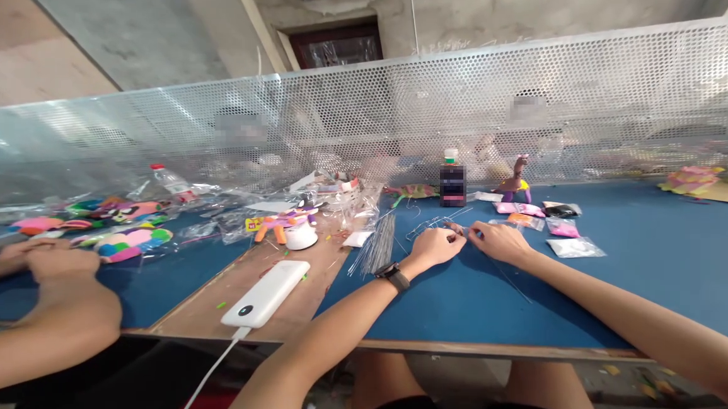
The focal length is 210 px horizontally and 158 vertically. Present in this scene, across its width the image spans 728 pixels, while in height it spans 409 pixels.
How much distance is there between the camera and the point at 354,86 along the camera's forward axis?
23.22 inches

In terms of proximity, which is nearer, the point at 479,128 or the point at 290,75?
the point at 479,128

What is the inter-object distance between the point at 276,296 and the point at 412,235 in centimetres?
30.5

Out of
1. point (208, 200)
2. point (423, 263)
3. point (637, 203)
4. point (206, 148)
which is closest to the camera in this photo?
point (423, 263)

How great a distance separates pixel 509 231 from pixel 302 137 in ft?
2.340

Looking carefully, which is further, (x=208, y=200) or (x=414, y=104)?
(x=208, y=200)

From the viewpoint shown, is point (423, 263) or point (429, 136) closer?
point (423, 263)

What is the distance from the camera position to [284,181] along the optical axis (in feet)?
3.103

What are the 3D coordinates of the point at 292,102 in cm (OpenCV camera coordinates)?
(-20.0, -40.0, 67.2)

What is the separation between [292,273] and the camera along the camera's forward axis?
1.504 ft

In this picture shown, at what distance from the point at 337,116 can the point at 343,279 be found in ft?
1.971

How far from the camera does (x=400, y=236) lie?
1.673 ft

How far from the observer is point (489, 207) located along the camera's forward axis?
20.86 inches

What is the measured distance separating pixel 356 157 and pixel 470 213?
1.491ft

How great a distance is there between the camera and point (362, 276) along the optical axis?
0.424 meters

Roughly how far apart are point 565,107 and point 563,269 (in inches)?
22.40

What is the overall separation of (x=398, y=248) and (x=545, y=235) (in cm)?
34.3

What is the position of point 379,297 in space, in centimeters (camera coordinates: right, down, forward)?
(2.6, 18.6, 31.2)

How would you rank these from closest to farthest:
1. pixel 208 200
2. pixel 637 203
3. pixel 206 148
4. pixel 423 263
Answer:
pixel 423 263 → pixel 637 203 → pixel 208 200 → pixel 206 148

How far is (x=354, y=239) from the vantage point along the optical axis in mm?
508

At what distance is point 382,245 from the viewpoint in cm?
49.3

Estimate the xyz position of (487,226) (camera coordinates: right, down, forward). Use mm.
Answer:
(240, 58, 357)

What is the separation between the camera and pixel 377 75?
1.821ft
